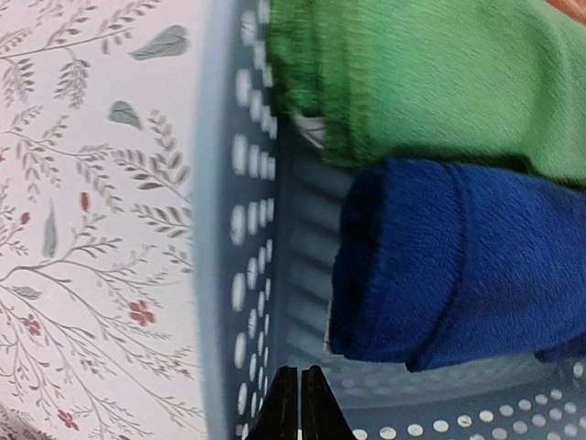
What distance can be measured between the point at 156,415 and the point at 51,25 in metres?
0.243

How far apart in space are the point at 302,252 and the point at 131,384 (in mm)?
125

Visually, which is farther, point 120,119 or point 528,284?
point 120,119

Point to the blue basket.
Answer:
(247, 275)

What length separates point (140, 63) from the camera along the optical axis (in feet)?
0.421

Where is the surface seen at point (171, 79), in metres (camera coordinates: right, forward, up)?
(-0.058, 0.129, 0.065)

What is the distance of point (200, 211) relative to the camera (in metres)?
0.135

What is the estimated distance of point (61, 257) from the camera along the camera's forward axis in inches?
5.39

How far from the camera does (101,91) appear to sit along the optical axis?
0.424ft

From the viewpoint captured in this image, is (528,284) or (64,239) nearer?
(528,284)

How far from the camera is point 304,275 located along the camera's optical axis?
147mm

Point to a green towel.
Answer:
[421,82]

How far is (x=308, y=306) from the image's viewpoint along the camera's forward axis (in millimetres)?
146

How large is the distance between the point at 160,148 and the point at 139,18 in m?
0.074

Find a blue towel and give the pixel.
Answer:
[458, 266]

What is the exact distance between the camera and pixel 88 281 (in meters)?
0.138

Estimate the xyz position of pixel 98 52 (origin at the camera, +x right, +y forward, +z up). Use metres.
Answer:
(-0.104, 0.127, 0.087)

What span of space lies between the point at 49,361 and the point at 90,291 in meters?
0.072

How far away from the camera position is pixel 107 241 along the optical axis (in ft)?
0.447
